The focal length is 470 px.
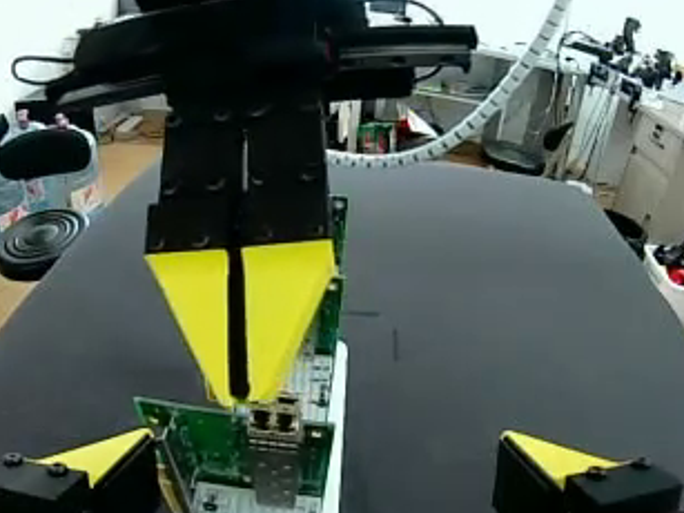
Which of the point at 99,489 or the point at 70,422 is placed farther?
the point at 70,422

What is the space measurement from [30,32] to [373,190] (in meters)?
2.47

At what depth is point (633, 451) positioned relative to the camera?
0.968 ft

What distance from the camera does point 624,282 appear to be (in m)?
0.49

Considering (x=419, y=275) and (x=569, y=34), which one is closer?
(x=419, y=275)

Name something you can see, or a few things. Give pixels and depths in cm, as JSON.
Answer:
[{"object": "metal network port", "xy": [268, 431], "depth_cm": 12.5}]

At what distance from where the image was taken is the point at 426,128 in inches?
94.91

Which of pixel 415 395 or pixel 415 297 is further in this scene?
pixel 415 297

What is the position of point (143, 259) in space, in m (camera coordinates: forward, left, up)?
(0.447, 0.201, -0.003)

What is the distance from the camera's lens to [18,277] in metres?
1.03

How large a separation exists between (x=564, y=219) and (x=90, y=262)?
0.60m

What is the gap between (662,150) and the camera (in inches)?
63.06

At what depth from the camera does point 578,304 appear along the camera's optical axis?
45.0 centimetres

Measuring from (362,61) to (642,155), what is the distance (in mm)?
2131

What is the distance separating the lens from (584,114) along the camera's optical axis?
240.6 cm

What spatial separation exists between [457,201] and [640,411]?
0.36 metres

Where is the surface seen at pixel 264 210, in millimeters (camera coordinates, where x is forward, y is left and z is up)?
(111, 19, 11)

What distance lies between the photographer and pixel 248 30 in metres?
0.12
